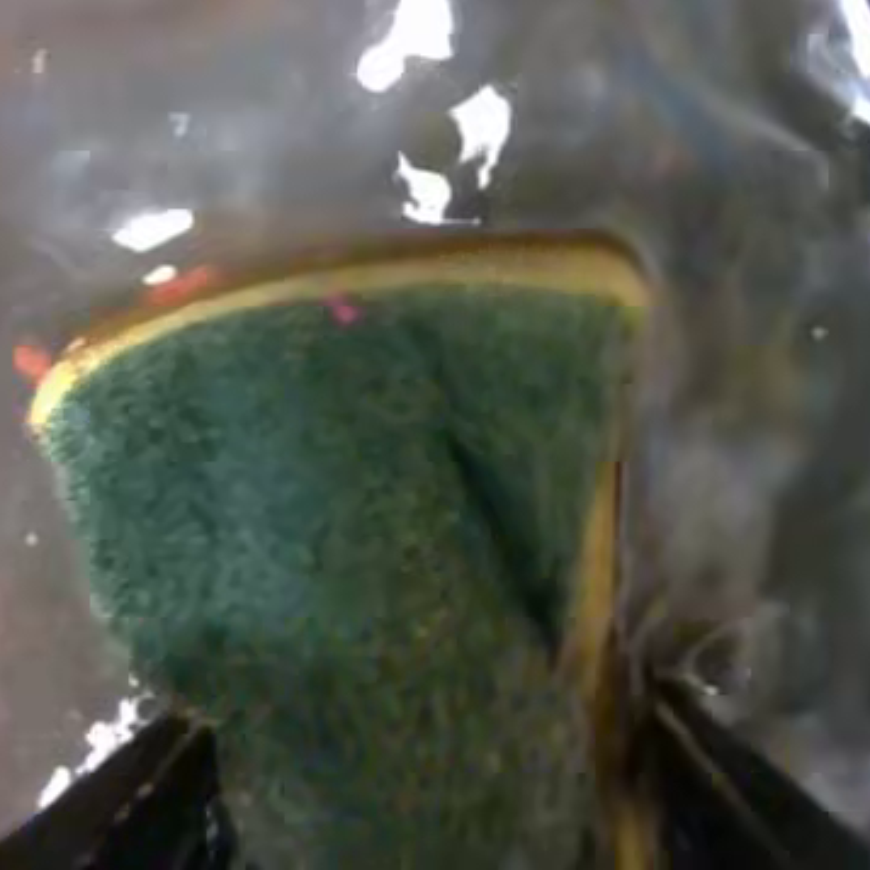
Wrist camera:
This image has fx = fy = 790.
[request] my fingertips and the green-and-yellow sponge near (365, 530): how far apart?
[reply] 1.2 inches away.
